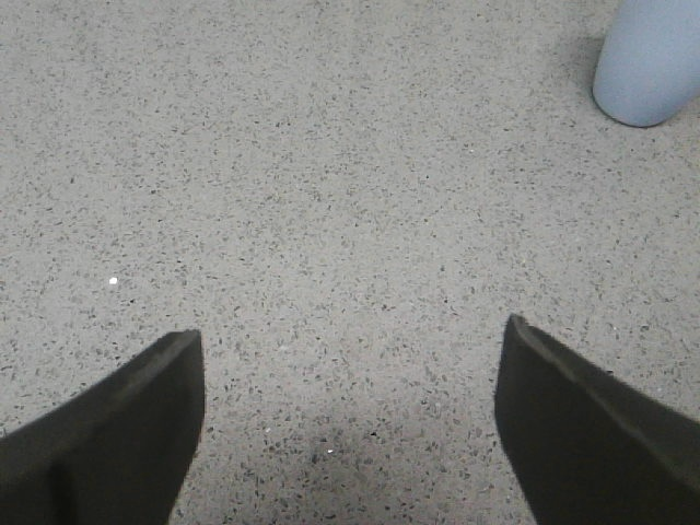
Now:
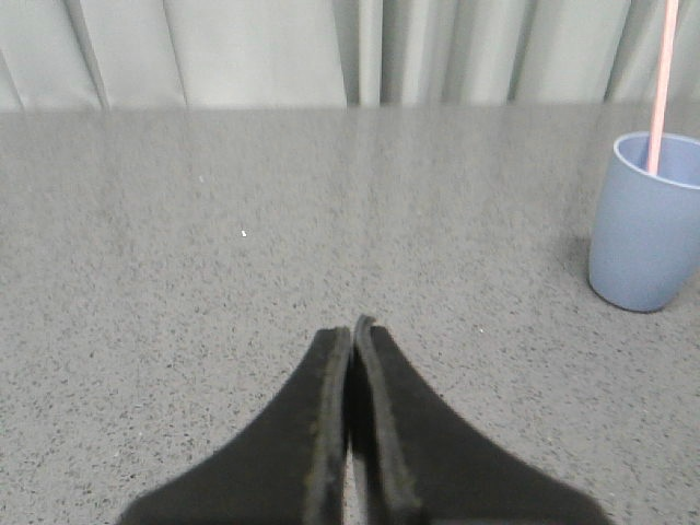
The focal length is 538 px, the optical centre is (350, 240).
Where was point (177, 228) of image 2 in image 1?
[143, 27]
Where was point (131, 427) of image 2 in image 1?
[126, 253]
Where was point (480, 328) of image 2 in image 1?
[471, 148]
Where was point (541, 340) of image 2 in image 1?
[532, 160]
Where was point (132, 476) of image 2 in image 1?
[134, 299]
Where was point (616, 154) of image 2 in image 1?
out of view
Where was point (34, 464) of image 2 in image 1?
[38, 290]
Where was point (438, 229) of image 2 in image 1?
[436, 26]
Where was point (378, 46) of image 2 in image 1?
out of view
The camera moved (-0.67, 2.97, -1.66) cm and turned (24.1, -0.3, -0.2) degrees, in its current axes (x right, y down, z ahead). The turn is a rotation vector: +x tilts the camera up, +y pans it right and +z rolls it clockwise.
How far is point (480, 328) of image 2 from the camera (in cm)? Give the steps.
Same point in image 1: (471, 148)
Lens distortion: small
Corrected for the turn = (471, 148) rotated by (-24.1, 0.3, 0.2) degrees = (476, 379)
Parallax in y = 379 − 328 = 51 px
Pixels from centre = 379 − 240 = 139 px
Depth = (focal length × move down − pixels from centre × move ahead) / parallax = (538 × 2.97 − 139 × (-1.66)) / 51 = (1597.86 − (-230.74)) / 51 = 1828.6 / 51 = 35.9 cm
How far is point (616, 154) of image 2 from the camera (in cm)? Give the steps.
Same point in image 1: out of view, so can't triangulate
Depth ≈ 34.4 cm
